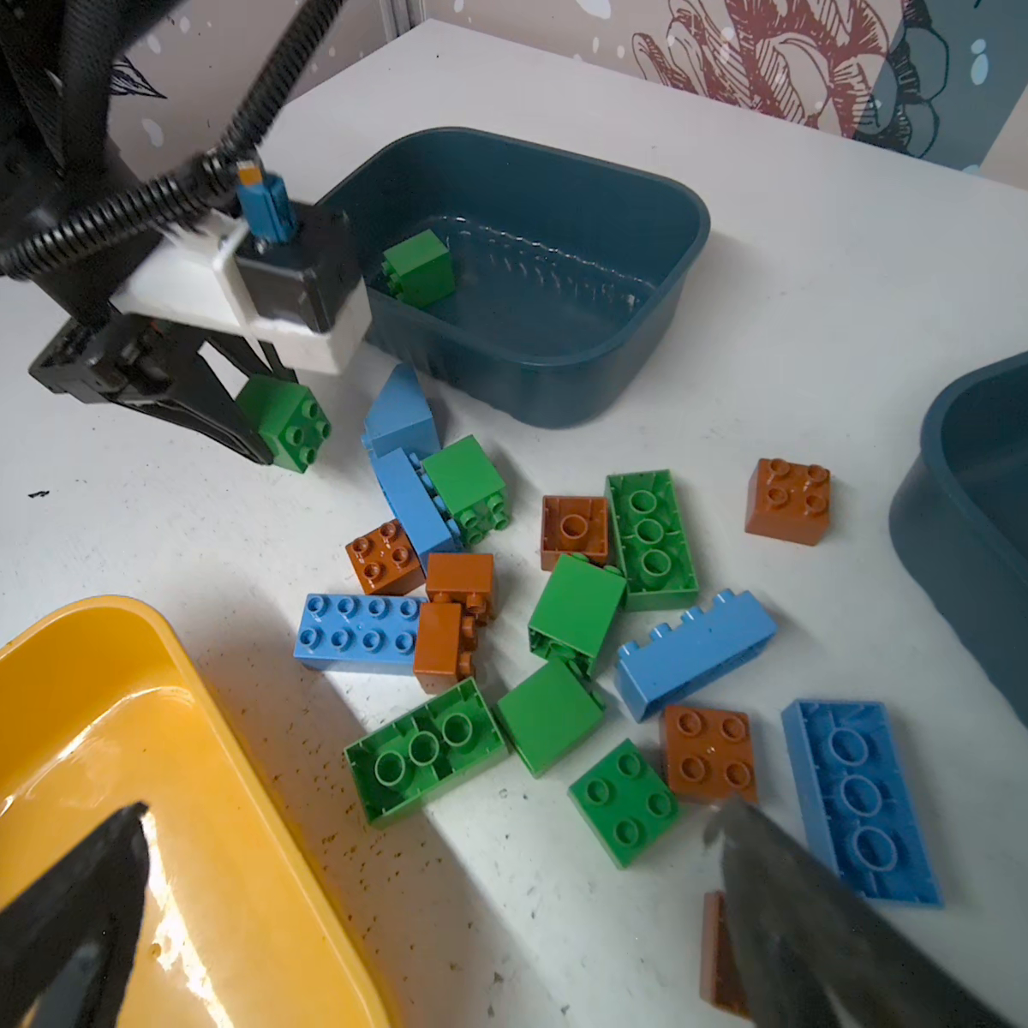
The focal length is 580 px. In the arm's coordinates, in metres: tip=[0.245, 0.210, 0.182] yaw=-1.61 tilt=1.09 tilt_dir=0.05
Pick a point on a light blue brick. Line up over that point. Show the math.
Light blue brick: pixel (355, 633)
Going straight down, the gripper lands at: (502, 897)
Error right in the image ~ -0.062 m
Error up in the image ~ 0.102 m
Image right, in the arm's axes = (cos(yaw), sin(yaw)) = (cos(-1.61), sin(-1.61)) = (-0.039, -0.999)
Image up, in the arm's axes = (-sin(yaw), cos(yaw)) = (0.999, -0.039)
Move = error right * image right + error up * image up = -0.062 * (-0.039, -0.999) + 0.102 * (0.999, -0.039) = (0.104, 0.058) m
New position = tip + move = (0.245, 0.210) + (0.104, 0.058) = (0.349, 0.268) m
Length of the move = sqrt(0.104**2 + 0.058**2) = 0.119 m
Lined up already (within 0.02 m)? 0.119 >= 0.02, so no
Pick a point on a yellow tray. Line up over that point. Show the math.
Yellow tray: pixel (81, 726)
Going straight down, the gripper lands at: (502, 897)
Error right in the image ~ -0.208 m
Error up in the image ~ 0.071 m
Image right, in the arm's axes = (cos(yaw), sin(yaw)) = (cos(-1.61), sin(-1.61)) = (-0.039, -0.999)
Image up, in the arm's axes = (-sin(yaw), cos(yaw)) = (0.999, -0.039)
Move = error right * image right + error up * image up = -0.208 * (-0.039, -0.999) + 0.071 * (0.999, -0.039) = (0.079, 0.205) m
New position = tip + move = (0.245, 0.210) + (0.079, 0.205) = (0.324, 0.415) m
Length of the move = sqrt(0.079**2 + 0.205**2) = 0.220 m
Lined up already (within 0.02 m)? 0.220 >= 0.02, so no
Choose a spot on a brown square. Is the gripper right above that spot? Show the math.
Brown square: pixel (704, 737)
Going straight down, the gripper lands at: (502, 897)
Error right in the image ~ 0.086 m
Error up in the image ~ 0.048 m
Image right, in the arm's axes = (cos(yaw), sin(yaw)) = (cos(-1.61), sin(-1.61)) = (-0.039, -0.999)
Image up, in the arm's axes = (-sin(yaw), cos(yaw)) = (0.999, -0.039)
Move = error right * image right + error up * image up = 0.086 * (-0.039, -0.999) + 0.048 * (0.999, -0.039) = (0.045, -0.088) m
New position = tip + move = (0.245, 0.210) + (0.045, -0.088) = (0.290, 0.122) m
Length of the move = sqrt(0.045**2 + (-0.088)**2) = 0.099 m
Lined up (within 0.02 m)? 0.099 >= 0.02, so no
